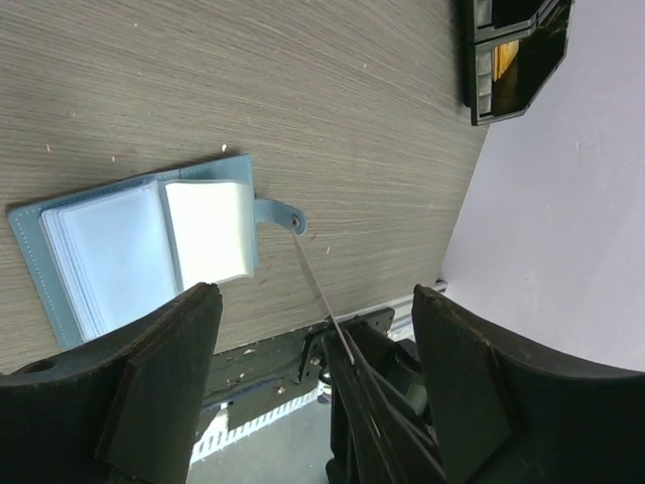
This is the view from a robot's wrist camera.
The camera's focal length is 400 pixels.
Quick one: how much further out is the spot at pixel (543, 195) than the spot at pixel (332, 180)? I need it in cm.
about 25 centimetres

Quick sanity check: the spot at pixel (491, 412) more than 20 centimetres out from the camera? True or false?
false

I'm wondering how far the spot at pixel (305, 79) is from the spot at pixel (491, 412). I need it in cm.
about 31 centimetres

